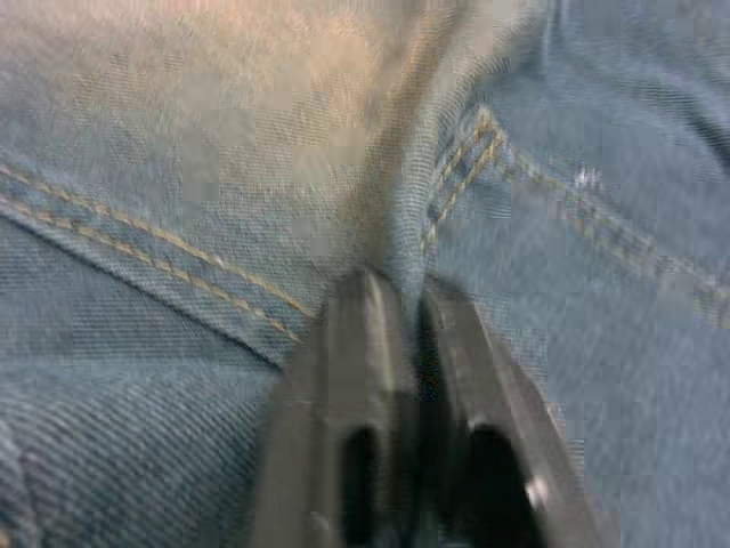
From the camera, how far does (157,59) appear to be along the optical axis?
0.110 metres

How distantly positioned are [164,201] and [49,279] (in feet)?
0.087

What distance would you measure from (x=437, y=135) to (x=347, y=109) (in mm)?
26

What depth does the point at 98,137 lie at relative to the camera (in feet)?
0.328

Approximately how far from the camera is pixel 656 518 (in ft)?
0.266

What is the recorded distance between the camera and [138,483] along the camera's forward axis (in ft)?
0.196

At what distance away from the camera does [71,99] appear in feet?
0.336

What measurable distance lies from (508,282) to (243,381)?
0.061m

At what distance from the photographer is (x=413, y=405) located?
6.3 centimetres

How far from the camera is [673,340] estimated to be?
0.099 m

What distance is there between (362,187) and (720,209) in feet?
0.312

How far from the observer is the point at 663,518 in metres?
0.081

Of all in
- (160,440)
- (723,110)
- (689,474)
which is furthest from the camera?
(723,110)

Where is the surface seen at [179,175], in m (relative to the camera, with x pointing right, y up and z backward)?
(-0.041, 0.022, -0.100)

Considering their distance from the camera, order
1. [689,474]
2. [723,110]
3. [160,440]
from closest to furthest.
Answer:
[160,440], [689,474], [723,110]

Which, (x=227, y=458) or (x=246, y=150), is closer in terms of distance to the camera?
(x=227, y=458)

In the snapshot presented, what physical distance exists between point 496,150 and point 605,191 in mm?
31

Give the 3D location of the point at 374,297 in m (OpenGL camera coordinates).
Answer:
(0.002, -0.004, -0.074)

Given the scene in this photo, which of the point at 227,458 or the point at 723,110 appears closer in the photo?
the point at 227,458

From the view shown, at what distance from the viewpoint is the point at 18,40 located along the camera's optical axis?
105 mm

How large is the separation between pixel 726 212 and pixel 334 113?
10.5cm

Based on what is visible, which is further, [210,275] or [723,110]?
[723,110]

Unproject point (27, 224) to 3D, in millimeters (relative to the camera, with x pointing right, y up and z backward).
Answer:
(-67, 10, -88)
